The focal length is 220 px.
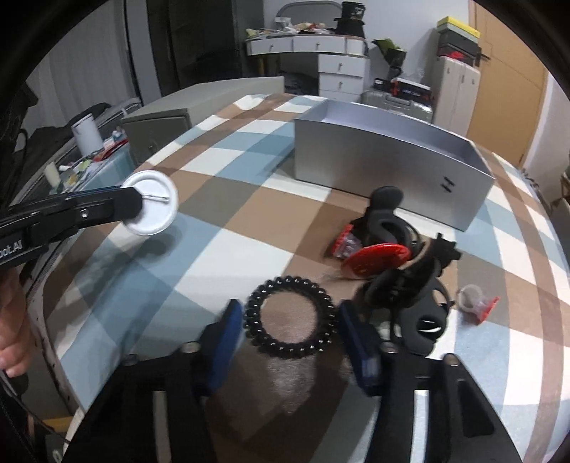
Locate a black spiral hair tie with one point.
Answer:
(290, 322)

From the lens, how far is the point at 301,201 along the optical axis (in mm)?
189

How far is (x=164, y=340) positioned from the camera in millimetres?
113

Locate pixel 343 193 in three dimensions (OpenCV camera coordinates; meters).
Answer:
(0.048, -0.051, 0.197)

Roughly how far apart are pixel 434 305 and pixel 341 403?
0.069 metres

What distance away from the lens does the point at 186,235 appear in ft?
0.555

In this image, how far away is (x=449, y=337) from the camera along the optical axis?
107mm

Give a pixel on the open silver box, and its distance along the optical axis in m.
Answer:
[392, 150], 0.147 m

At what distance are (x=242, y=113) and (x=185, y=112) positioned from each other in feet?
0.391

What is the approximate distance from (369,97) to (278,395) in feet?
4.880

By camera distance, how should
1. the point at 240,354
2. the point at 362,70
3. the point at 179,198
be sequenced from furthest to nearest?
the point at 362,70, the point at 179,198, the point at 240,354

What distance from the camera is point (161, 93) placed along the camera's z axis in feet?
6.040

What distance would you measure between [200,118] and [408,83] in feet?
4.107

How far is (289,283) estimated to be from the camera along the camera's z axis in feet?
0.440

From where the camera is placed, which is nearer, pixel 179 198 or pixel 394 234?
pixel 394 234

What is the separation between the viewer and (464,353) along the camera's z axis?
97 mm

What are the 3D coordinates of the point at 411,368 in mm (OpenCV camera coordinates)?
(43, 43, 61)

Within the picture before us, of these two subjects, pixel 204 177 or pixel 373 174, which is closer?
pixel 373 174

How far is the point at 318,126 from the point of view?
16.0 cm
